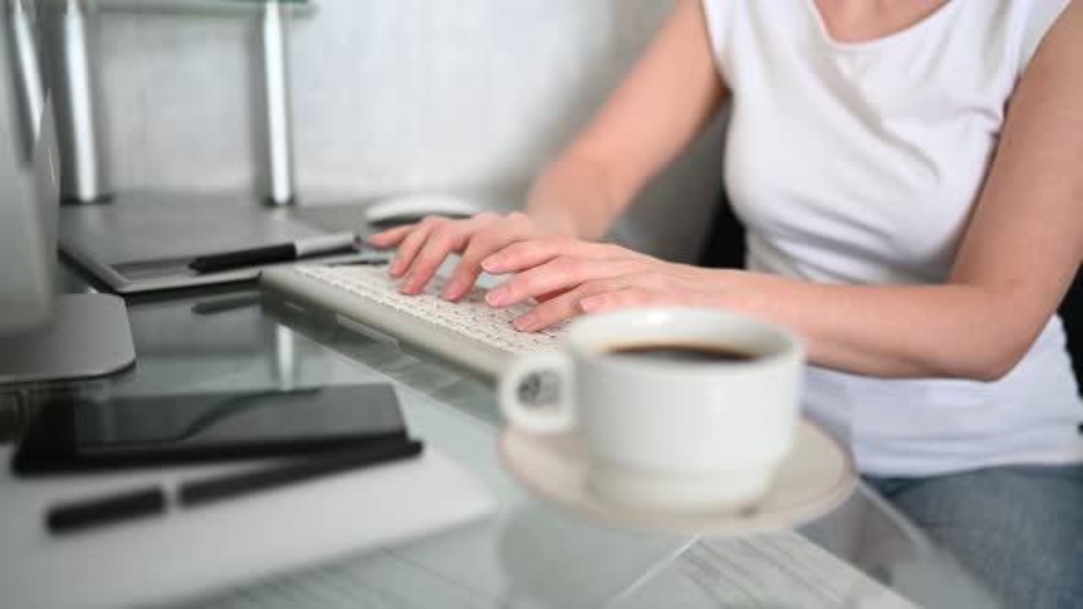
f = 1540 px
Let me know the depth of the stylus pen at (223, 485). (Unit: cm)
The stylus pen at (223, 485) sits 63.0 cm from the camera.
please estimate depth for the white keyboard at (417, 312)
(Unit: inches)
The depth of the white keyboard at (417, 312) is 34.2 in.
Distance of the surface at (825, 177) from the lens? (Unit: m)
The surface at (825, 177) sits 1.210 m from the camera.
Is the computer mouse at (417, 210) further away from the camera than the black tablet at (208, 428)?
yep
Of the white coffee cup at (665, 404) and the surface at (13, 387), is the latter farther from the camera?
yep
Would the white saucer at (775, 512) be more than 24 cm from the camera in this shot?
yep
